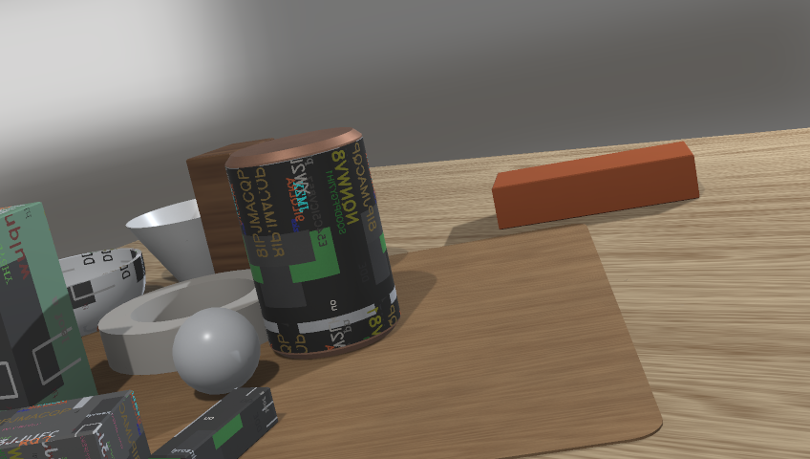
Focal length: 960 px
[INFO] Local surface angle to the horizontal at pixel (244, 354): 90°
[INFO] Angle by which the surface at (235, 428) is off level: 90°
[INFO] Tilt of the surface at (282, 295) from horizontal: 90°
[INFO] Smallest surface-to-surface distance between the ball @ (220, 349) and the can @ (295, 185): 0.017 meters
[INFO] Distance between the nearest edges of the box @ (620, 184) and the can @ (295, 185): 0.168 meters
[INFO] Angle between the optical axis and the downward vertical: 78°
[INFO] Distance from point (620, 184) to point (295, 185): 0.286 meters
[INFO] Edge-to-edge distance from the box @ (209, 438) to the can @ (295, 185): 0.070 meters
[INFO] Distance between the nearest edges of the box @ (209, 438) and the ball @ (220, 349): 0.029 meters
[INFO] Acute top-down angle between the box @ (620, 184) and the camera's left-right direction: 10°
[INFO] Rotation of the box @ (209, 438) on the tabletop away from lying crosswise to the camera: 67°
